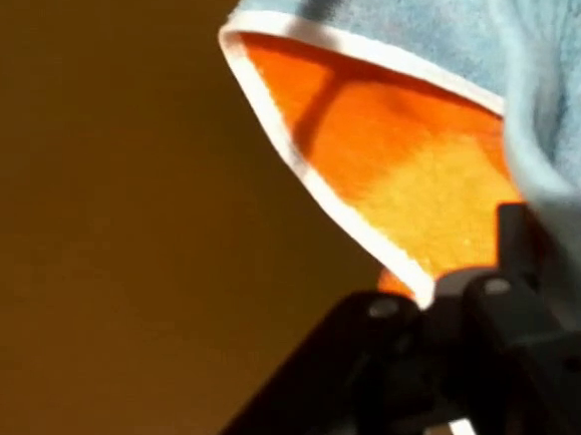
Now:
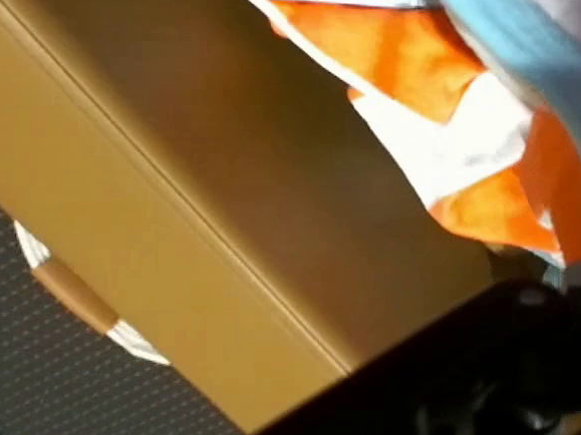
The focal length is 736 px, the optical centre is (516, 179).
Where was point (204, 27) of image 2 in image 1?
[126, 123]
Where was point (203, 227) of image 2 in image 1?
out of view
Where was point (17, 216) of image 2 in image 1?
out of view
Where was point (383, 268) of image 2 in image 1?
out of view
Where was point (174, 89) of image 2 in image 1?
out of view
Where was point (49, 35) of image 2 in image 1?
out of view
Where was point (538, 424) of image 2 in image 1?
on the gripper
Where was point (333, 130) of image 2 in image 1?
hidden
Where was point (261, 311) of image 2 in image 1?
out of view
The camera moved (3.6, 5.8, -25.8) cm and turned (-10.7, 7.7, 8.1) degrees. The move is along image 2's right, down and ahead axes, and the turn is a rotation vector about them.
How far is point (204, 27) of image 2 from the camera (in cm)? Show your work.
Match in image 1: (126, 123)
Lens distortion: small
With the camera's turn undone = (126, 123) rotated by (10.7, -7.7, -8.1) degrees = (-39, 41)
Disparity in x = -39 - 204 = -243 px
Pixels from centre = -39 - 516 = -555 px
Depth = (focal length · move right - pixels from centre · move ahead) / disparity = (736 · 3.6 - (-555) · (-25.8)) / (-243) = (2649.6 - 14319) / (-243) = -11669.4 / (-243) = 48.0 cm
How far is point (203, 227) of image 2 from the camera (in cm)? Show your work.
Match in image 1: out of view, so can't triangulate
Depth ≈ 41.1 cm
